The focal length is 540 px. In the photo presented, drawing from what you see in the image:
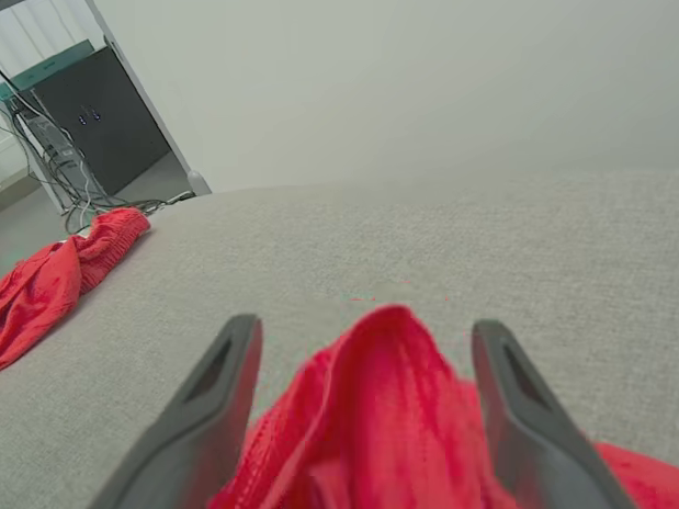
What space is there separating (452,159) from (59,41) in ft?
8.33

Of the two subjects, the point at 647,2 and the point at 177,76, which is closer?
the point at 647,2

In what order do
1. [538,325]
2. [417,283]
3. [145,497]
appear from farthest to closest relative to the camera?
[417,283] → [538,325] → [145,497]

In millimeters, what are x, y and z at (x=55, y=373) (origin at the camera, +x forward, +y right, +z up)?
(359, -189, -79)

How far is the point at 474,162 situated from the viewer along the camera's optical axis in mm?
716

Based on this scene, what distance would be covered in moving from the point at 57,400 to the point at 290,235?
0.19 m

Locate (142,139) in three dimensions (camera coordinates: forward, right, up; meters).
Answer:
(2.302, -0.810, 0.469)

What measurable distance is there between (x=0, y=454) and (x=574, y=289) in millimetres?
322

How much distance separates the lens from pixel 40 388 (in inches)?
13.77

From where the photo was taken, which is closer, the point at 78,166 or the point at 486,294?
the point at 486,294

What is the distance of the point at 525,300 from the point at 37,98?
2264 millimetres

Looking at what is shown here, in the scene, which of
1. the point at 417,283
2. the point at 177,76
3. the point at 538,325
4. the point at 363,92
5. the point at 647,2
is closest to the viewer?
the point at 538,325

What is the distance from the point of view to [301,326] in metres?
0.29

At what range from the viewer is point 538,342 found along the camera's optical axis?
0.22 meters

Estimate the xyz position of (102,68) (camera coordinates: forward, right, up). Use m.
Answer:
(2.174, -0.909, 0.713)

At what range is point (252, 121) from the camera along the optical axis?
0.94 metres

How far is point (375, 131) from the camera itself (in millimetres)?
788

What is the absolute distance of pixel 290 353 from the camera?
0.890ft

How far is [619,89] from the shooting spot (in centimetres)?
55.3

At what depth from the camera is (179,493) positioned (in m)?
0.07

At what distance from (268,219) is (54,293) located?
0.587 feet

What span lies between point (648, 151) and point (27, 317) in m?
0.62

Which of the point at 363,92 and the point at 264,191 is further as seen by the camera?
the point at 363,92
